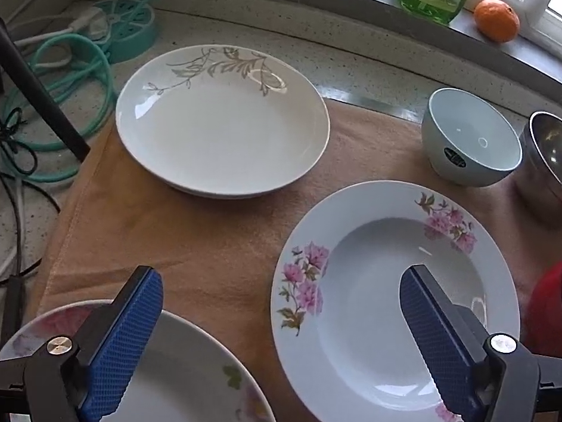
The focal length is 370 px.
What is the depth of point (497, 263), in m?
0.260
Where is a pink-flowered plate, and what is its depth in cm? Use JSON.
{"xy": [350, 357], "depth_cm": 21.5}
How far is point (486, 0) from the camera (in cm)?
44.8
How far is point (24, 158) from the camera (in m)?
0.284
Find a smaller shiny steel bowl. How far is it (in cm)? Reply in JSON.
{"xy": [559, 203], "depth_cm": 28.5}
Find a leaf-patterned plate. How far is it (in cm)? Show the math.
Location: (218, 120)
Edges: (116, 121), (329, 121)
Size in pixels = 329 - 116 = 213 px
Actual size ≈ 17.6 cm
Distance from the camera = focal length * actual size / size in pixels = 370 * 17.6 / 213 = 30.6 cm
